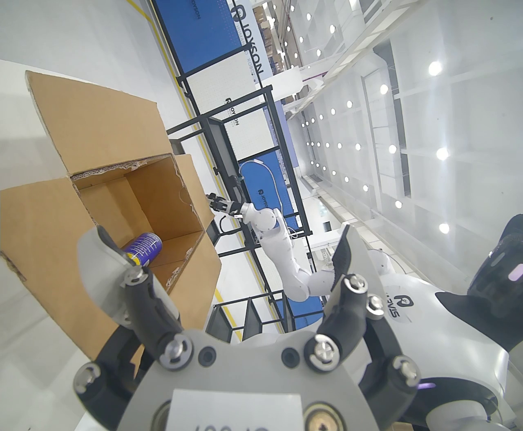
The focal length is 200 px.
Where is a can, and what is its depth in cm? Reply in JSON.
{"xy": [146, 247], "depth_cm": 45.1}
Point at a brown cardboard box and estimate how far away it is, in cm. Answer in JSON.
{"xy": [126, 181], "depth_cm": 52.2}
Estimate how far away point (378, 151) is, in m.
4.75
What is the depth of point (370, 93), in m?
4.37
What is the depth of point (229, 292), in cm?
263.4
